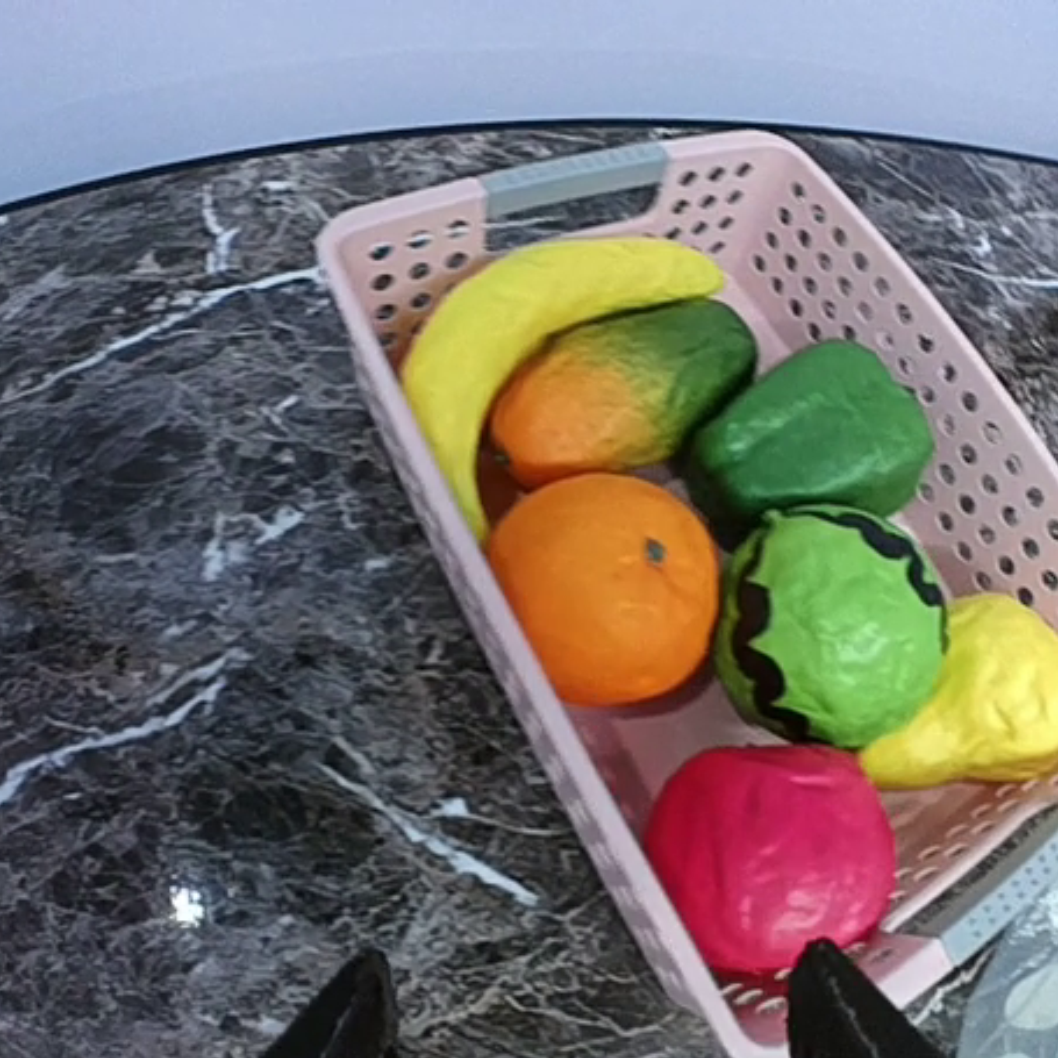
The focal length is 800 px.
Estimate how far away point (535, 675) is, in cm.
19.6
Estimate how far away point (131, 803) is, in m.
0.238
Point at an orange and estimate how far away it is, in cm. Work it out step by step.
Location: (605, 563)
Opposite edges: (563, 480), (671, 688)
Size in pixels = √((671 − 563)² + (688 − 480)²) = 234 px
True size ≈ 7.1 cm
Depth = focal length × true size / size in pixels = 800 × 7.1 / 234 = 24.3 cm
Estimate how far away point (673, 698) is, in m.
0.280
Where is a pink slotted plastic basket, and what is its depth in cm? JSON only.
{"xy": [998, 517], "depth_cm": 28.3}
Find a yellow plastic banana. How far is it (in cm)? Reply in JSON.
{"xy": [542, 289], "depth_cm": 26.5}
